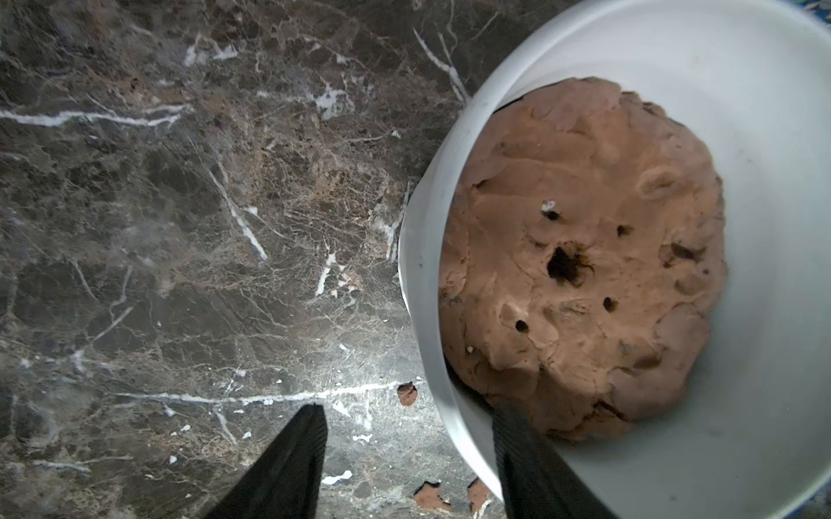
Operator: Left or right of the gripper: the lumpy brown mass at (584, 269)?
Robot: Right.
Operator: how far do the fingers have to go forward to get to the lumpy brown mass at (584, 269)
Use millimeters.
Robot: 68 millimeters.
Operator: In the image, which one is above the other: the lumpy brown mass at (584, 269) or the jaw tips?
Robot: The lumpy brown mass at (584, 269).
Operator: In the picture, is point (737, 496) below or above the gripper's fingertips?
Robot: Below.
